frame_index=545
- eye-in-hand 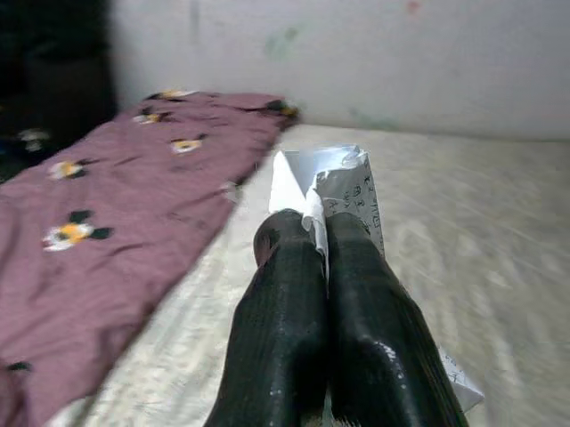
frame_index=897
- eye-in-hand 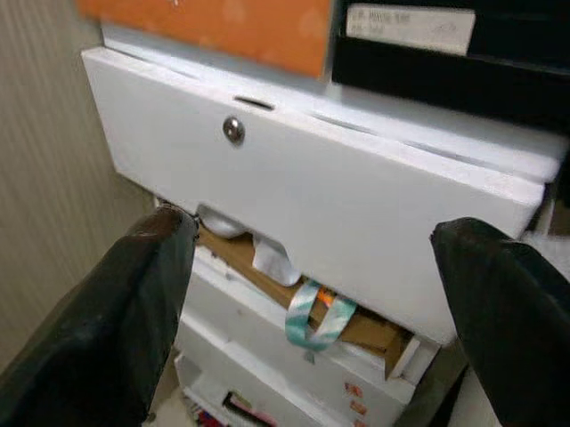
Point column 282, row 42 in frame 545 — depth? ~1215 mm
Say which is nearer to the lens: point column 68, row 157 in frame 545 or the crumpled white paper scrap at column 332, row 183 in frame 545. The crumpled white paper scrap at column 332, row 183 in frame 545
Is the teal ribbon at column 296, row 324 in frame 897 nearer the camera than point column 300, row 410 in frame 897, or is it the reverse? The teal ribbon at column 296, row 324 in frame 897
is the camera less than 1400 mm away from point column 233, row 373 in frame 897 Yes
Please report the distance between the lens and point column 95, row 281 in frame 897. ~63 mm
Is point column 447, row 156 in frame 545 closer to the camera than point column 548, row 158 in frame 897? No
